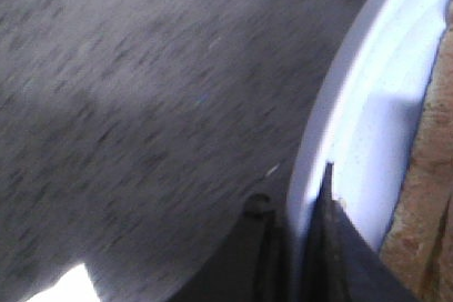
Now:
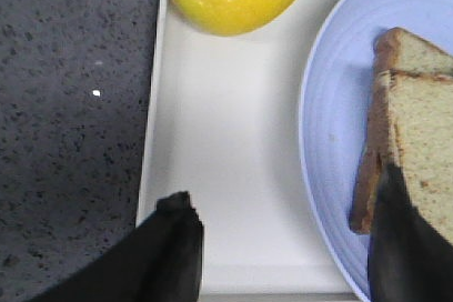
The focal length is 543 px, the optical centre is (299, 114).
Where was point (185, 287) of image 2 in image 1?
on the gripper
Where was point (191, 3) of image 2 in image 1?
out of view
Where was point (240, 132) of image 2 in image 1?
out of view
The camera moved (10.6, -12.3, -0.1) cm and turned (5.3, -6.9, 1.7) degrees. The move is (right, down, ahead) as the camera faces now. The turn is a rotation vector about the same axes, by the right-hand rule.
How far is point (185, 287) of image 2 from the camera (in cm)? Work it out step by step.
Match in image 1: it moves with the camera, so can't triangulate
Estimated depth: about 10.6 cm
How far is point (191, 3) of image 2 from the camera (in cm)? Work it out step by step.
Match in image 1: out of view, so can't triangulate
Estimated depth: about 24.3 cm
